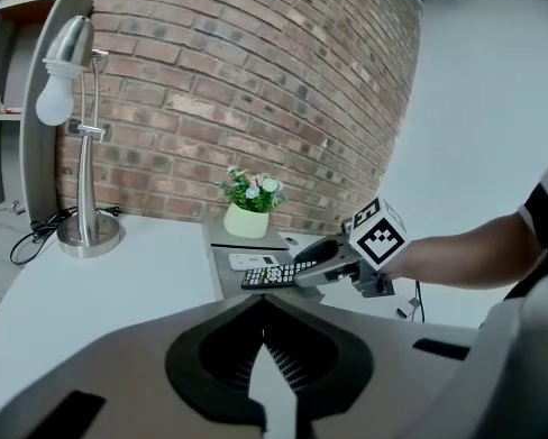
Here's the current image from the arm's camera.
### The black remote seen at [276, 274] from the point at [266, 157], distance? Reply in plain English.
The straight-line distance between the black remote seen at [276, 274] and the point at [266, 157] is 384 mm.

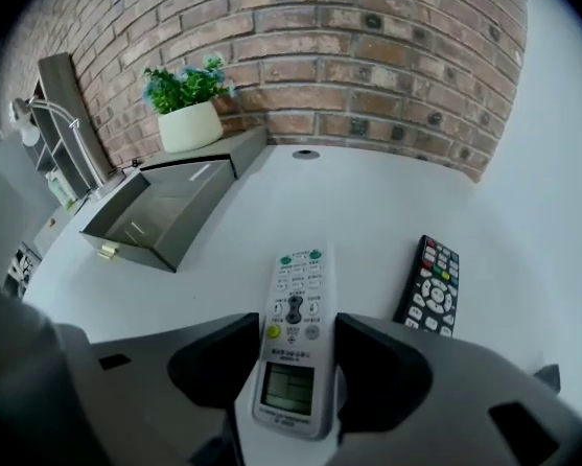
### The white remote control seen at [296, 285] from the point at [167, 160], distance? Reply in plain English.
The straight-line distance between the white remote control seen at [296, 285] and the point at [167, 160] is 323 mm.

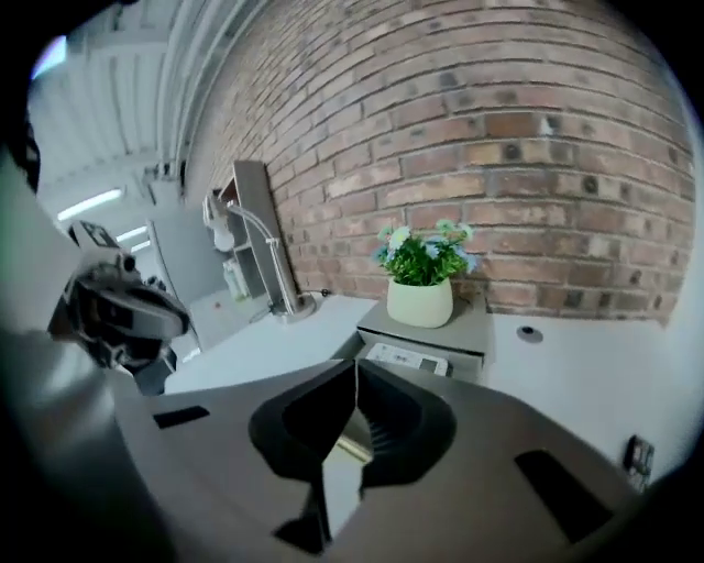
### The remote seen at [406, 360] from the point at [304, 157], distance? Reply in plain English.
The straight-line distance between the remote seen at [406, 360] and the point at [304, 157] is 620 mm.

